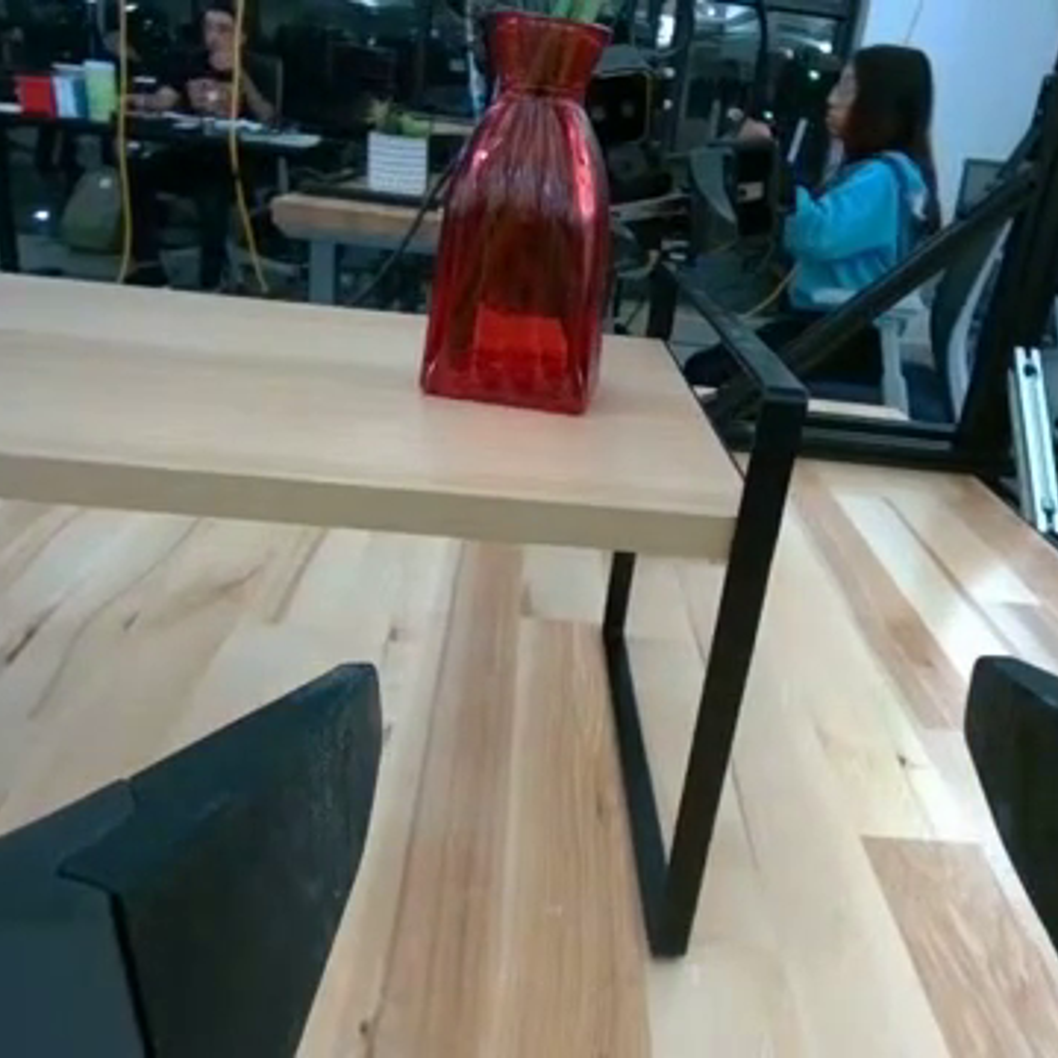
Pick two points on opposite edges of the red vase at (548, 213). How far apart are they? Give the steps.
True size ≈ 4.8 cm
Opposite edges: (447, 200), (608, 222)
Apparent size = √((608 - 447)² + (222 - 200)²) = 162 px
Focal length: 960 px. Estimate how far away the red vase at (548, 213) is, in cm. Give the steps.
Depth = focal length · true size / apparent size = 960 · 4.8 / 162 = 28.4 cm
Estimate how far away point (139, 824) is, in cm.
6.7
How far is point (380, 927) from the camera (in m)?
0.29
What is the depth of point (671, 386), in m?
0.34
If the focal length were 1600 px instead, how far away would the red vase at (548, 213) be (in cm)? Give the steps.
Depth = focal length · true size / apparent size = 1600 · 4.8 / 162 = 47.4 cm
